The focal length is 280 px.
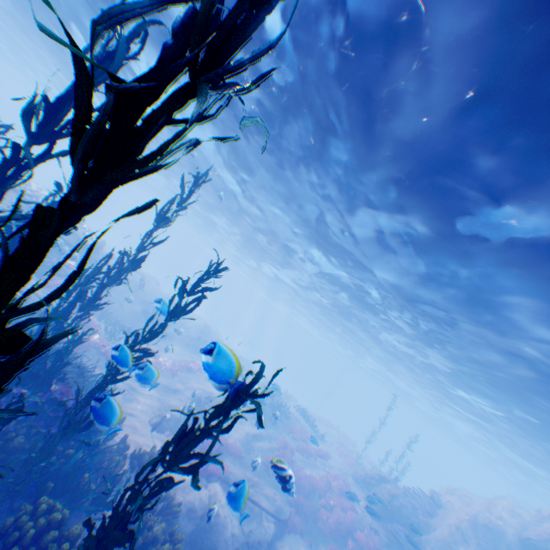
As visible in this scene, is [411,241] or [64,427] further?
[411,241]

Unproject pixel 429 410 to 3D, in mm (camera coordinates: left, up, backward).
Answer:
(-23244, -20395, -41438)

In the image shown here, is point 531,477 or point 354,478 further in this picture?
point 531,477

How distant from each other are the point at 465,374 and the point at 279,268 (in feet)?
62.6

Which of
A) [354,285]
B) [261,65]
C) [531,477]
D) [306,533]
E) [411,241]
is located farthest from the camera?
[531,477]

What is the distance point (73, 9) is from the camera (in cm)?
1417

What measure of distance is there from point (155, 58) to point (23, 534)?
1665 cm

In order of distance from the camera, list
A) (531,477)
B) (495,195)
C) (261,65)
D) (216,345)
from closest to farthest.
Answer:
1. (216,345)
2. (495,195)
3. (261,65)
4. (531,477)

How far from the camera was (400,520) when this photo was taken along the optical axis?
53.6ft

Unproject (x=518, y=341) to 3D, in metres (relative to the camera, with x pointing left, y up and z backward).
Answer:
(-10.38, -2.84, -11.71)

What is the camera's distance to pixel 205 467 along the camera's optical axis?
11984mm

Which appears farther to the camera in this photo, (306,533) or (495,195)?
(306,533)

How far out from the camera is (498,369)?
15031mm

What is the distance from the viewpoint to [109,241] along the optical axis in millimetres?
58406

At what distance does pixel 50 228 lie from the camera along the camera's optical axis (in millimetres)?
1438

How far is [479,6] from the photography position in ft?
15.2

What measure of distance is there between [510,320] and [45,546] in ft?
49.4

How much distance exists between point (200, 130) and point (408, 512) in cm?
2557

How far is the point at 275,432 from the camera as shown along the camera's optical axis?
19.0 m

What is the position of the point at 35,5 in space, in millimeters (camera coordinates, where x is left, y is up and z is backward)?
(14836, 16701, -17047)

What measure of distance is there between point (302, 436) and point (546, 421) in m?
15.6

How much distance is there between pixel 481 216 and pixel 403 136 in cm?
327

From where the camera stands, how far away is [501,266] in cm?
898
